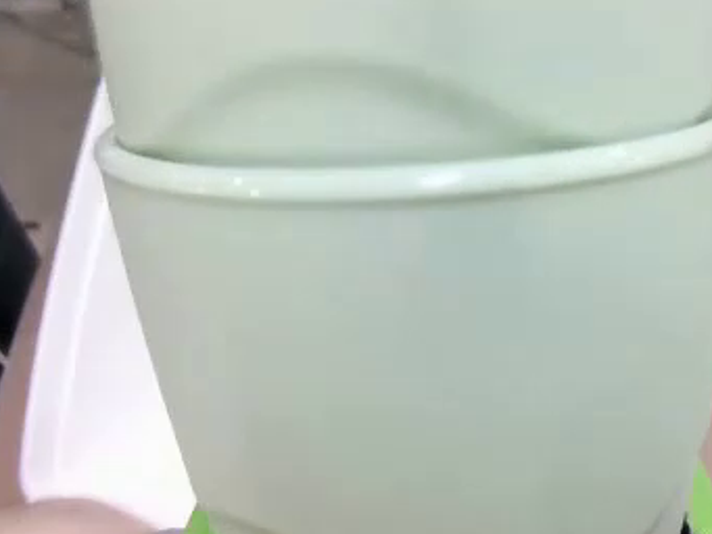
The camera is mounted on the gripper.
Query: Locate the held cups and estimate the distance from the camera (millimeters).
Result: (414, 338), 63 mm
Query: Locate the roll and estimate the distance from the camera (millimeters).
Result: Not in the image
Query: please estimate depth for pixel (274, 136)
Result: 60 mm
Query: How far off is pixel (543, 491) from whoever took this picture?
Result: 72 mm
